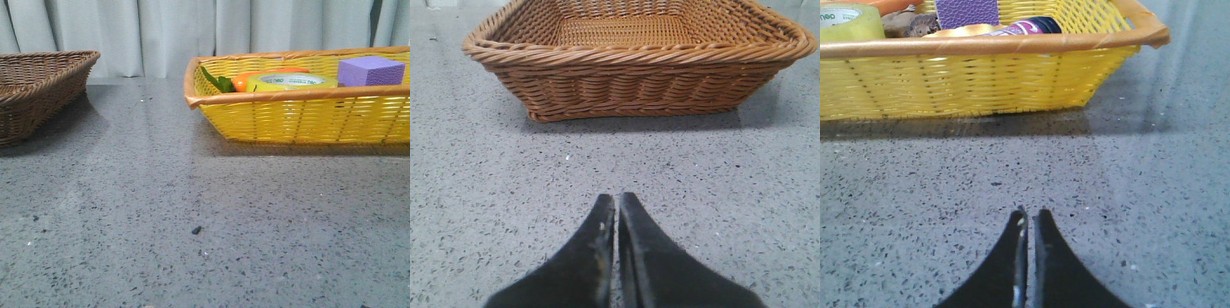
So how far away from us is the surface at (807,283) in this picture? ~142 mm
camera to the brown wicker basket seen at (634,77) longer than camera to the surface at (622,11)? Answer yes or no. no
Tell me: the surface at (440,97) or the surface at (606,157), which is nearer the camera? the surface at (606,157)
